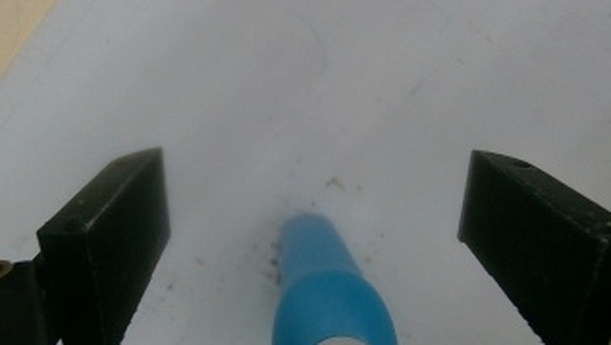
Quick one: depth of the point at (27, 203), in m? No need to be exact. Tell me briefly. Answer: About 0.32 metres from the camera.
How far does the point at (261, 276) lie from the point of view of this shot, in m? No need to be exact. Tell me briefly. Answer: Roughly 0.33 metres.
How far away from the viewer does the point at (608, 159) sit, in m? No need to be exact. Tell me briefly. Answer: About 0.34 metres.
